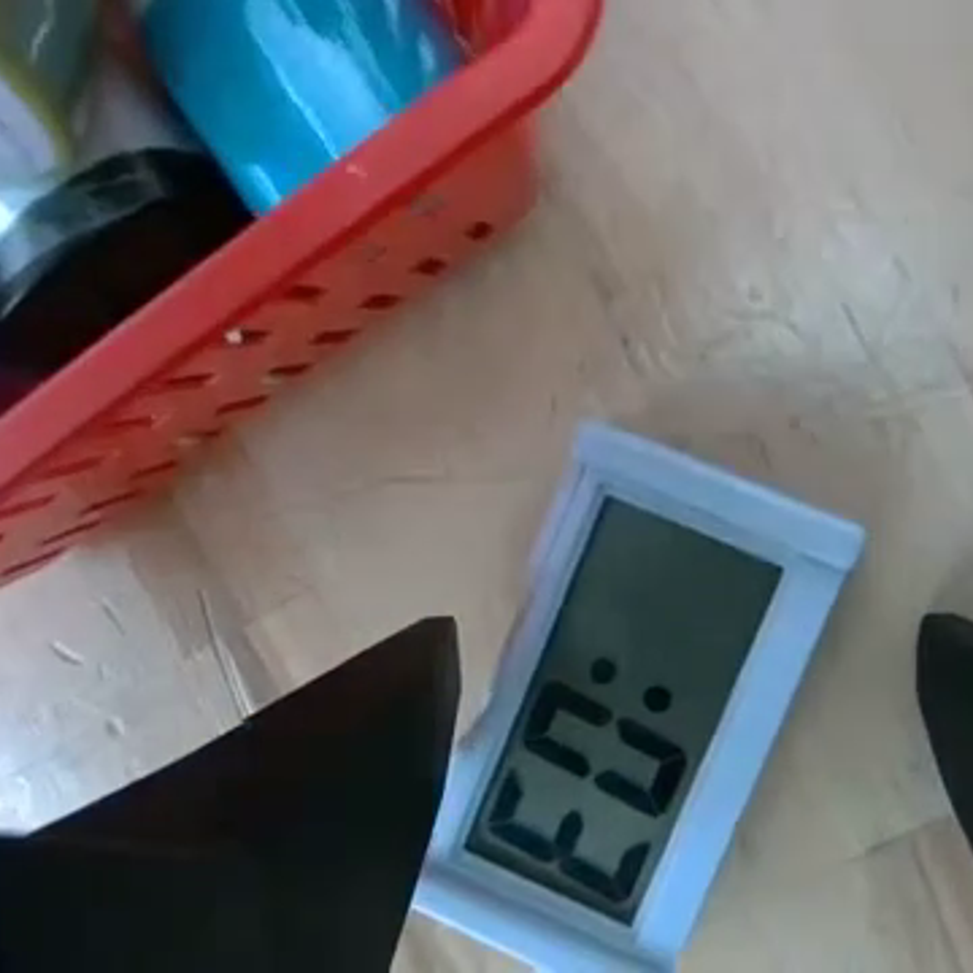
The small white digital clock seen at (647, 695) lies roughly 0.023 metres from the fingertips.
